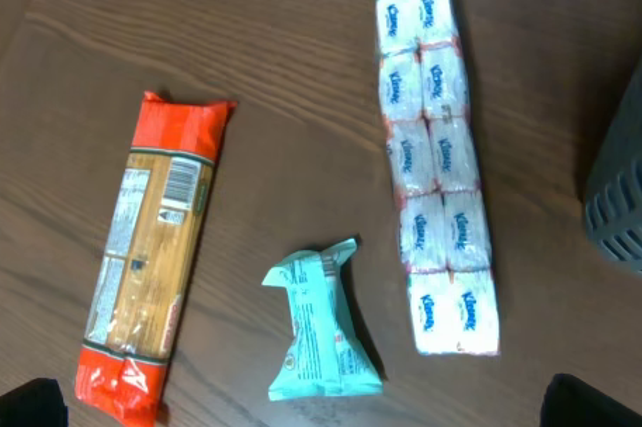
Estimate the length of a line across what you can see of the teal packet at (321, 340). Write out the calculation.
Actual size ≈ 11.0 cm
Endpoints: (316, 252), (325, 395)
Size in the image = √((325 − 316)² + (395 − 252)²) = 143 px
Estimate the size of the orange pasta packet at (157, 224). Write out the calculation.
Actual size ≈ 27.6 cm
Endpoints: (112, 414), (186, 105)
Size in the image = √((186 − 112)² + (414 − 105)²) = 318 px
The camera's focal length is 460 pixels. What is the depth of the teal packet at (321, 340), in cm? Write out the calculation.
Distance = focal length × actual size / size in the image = 460 × 11.0 / 143 = 35.4 cm
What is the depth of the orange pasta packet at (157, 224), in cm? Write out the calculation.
Distance = focal length × actual size / size in the image = 460 × 27.6 / 318 = 39.9 cm
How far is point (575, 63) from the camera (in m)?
0.362
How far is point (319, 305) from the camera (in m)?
0.340
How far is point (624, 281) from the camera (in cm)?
33.0
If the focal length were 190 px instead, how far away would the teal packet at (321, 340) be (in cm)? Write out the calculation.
Distance = focal length × actual size / size in the image = 190 × 11.0 / 143 = 14.6 cm
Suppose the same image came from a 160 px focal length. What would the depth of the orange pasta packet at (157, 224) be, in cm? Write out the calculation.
Distance = focal length × actual size / size in the image = 160 × 27.6 / 318 = 13.9 cm
